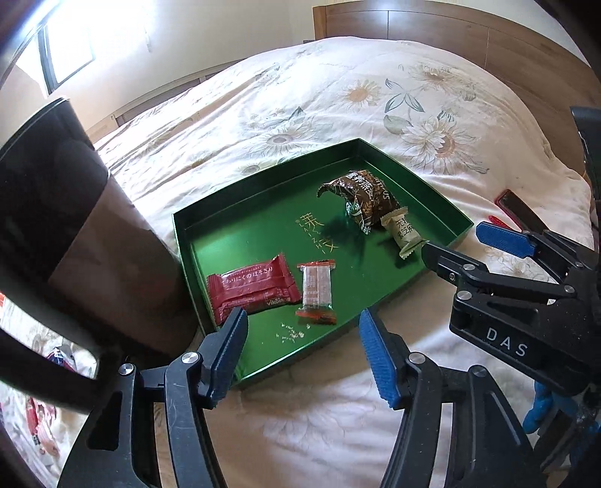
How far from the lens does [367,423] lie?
0.129 metres

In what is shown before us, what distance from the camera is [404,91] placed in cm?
34.4

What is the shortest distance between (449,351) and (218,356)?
7.10 inches

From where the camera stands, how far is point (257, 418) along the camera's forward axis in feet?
0.461

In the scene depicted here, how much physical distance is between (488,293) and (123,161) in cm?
77.0

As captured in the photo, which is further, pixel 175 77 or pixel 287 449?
pixel 175 77

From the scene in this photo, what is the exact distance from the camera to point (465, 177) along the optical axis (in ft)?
0.912

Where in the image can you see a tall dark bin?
(68, 233)

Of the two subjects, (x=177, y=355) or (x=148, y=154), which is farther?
(x=148, y=154)

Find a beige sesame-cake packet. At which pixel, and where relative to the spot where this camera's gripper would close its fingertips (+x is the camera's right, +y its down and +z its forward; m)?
(402, 235), offset (0.104, -0.054, 0.093)

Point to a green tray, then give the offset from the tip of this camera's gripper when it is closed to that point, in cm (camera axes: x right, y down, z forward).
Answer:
[244,195], offset (-7.7, -11.3, 16.9)

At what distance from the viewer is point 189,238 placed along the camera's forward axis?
0.271 meters

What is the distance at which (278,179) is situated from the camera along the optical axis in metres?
0.311

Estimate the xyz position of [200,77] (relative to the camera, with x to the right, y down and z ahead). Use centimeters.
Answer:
(-80.4, -138.1, 129.1)

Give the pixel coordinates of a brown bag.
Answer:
(363,199)

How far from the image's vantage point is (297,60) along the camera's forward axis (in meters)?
0.593

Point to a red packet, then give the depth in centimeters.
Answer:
[252, 291], 21.1 centimeters

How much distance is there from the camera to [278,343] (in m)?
0.192

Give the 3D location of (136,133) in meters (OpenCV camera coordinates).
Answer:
(-0.670, -0.486, 0.657)

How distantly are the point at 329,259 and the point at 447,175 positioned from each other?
0.779ft

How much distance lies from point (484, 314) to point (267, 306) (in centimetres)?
17.7

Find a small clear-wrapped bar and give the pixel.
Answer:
[317,291]

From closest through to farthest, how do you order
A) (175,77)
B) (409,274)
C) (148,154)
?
(409,274), (148,154), (175,77)
